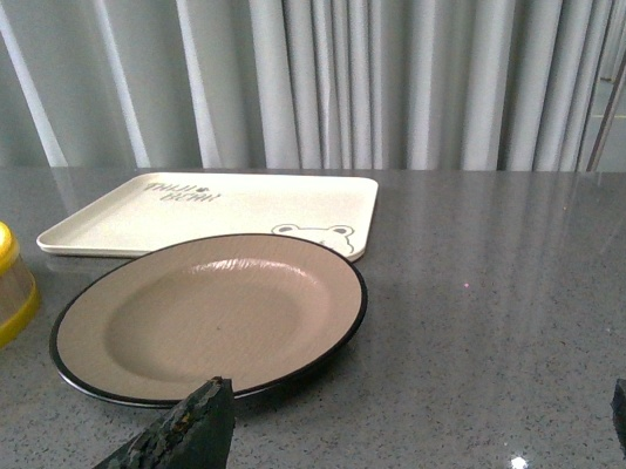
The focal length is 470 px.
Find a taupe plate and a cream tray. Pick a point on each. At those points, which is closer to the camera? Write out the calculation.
Taupe plate: pixel (201, 310), depth: about 38.9 cm
Cream tray: pixel (212, 211), depth: about 62.1 cm
Depths: 38.9 < 62.1
Answer: taupe plate
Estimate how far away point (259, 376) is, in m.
0.289
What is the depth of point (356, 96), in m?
0.731
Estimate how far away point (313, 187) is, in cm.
70.4
